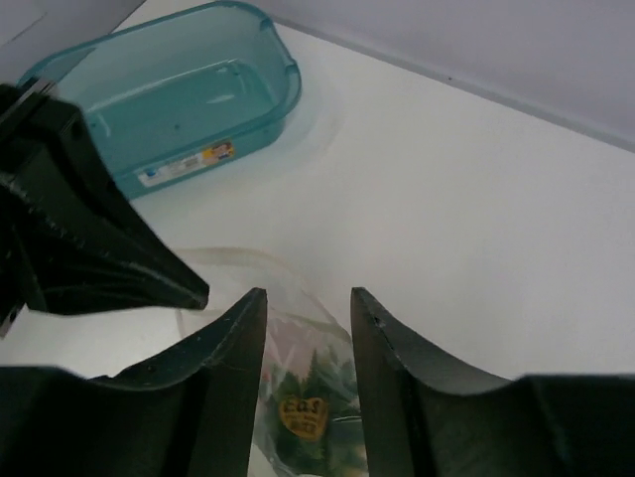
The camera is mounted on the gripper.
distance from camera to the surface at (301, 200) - 20.4 inches
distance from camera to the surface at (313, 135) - 22.1 inches
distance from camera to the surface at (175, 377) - 2.6 inches
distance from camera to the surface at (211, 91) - 23.8 inches
